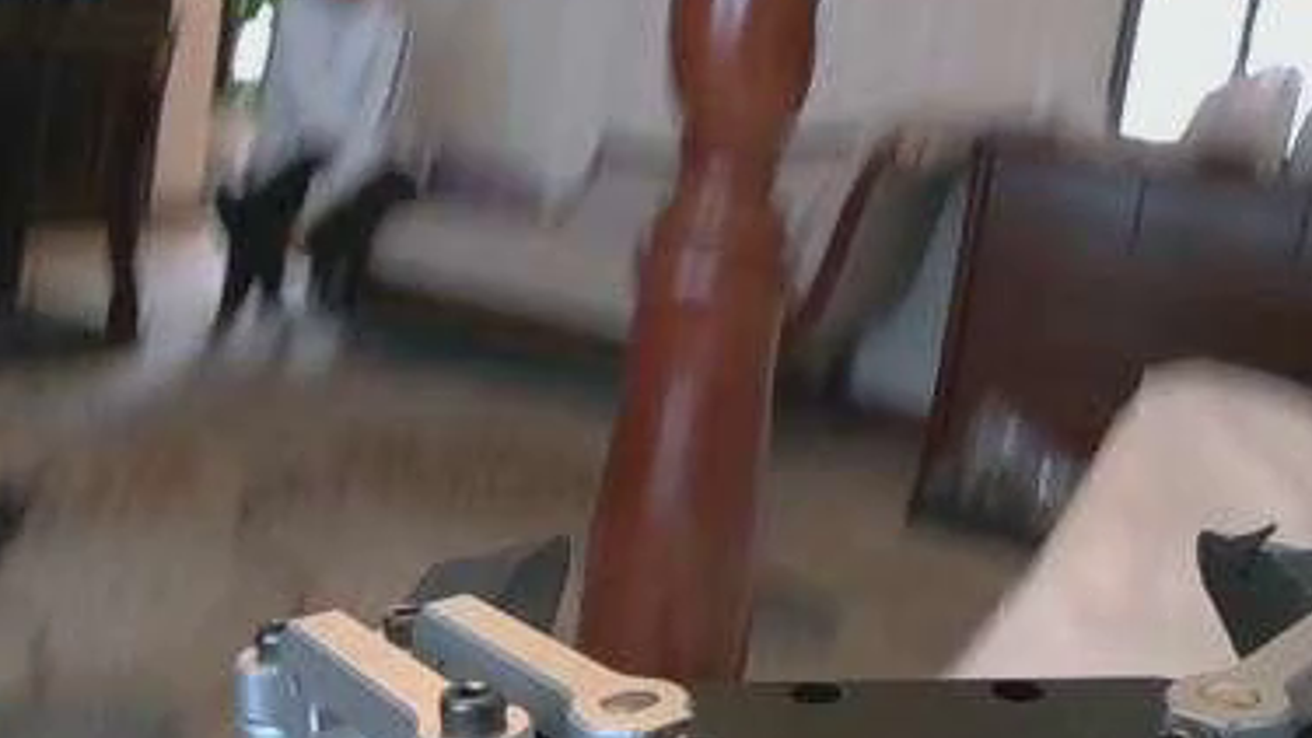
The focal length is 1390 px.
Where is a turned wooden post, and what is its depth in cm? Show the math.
Location: (680, 498)
Opposite edges: (671, 21), (813, 38)
Size in the image = sqrt((813 - 671)^2 + (38 - 21)^2) = 143 px
Real size: about 7.3 cm
Depth = focal length * real size / size in the image = 1390 * 7.3 / 143 = 71.0 cm
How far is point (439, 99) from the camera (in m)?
4.236
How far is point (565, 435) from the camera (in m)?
3.261
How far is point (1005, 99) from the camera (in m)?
3.709
